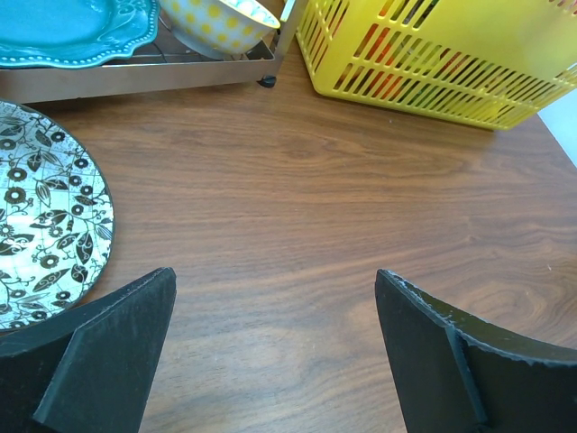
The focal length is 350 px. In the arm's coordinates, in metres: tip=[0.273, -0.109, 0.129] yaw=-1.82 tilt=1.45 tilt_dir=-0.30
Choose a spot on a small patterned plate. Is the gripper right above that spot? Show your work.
Small patterned plate: pixel (57, 216)
Going straight down, the gripper lands at: (215, 346)
Error right in the picture ≈ -0.116 m
Error up in the picture ≈ 0.067 m
Picture right, in the arm's axes = (cos(yaw), sin(yaw)) = (cos(-1.82), sin(-1.82)) = (-0.247, -0.969)
Picture up, in the arm's axes = (-sin(yaw), cos(yaw)) = (0.969, -0.247)
Move = error right · picture right + error up · picture up = -0.116 · (-0.247, -0.969) + 0.067 · (0.969, -0.247) = (0.094, 0.096) m
Goal = tip + move = (0.273, -0.109) + (0.094, 0.096) = (0.367, -0.013) m
Distance to move = √(0.094² + 0.096²) = 0.134 m
Lined up (within 0.02 m)? 0.134 ≥ 0.02, so no
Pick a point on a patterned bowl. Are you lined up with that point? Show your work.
Patterned bowl: pixel (217, 27)
Going straight down, the gripper lands at: (215, 346)
Error right in the picture ≈ -0.045 m
Error up in the picture ≈ 0.229 m
Picture right, in the arm's axes = (cos(yaw), sin(yaw)) = (cos(-1.82), sin(-1.82)) = (-0.247, -0.969)
Picture up, in the arm's axes = (-sin(yaw), cos(yaw)) = (0.969, -0.247)
Move = error right · picture right + error up · picture up = -0.045 · (-0.247, -0.969) + 0.229 · (0.969, -0.247) = (0.233, -0.013) m
Goal = tip + move = (0.273, -0.109) + (0.233, -0.013) = (0.506, -0.122) m
Distance to move = √(0.233² + (-0.013)²) = 0.233 m
Lined up (within 0.02 m)? 0.233 ≥ 0.02, so no
